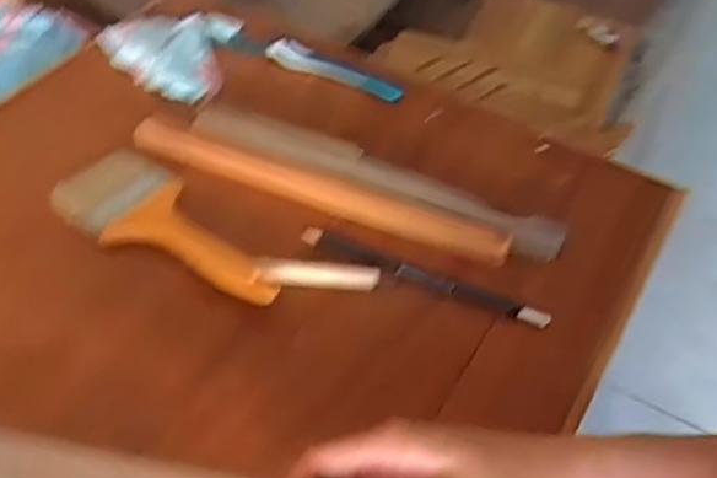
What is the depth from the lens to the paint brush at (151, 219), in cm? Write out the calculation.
Opposite edges: (61, 181), (279, 290)
Real size across the line of sight ≈ 16.5 cm
Size in pixels = √((279 - 61)² + (290 - 181)²) = 244 px
Focal length ≈ 780 px
Distance = focal length × real size / size in pixels = 780 × 16.5 / 244 = 52.7 cm
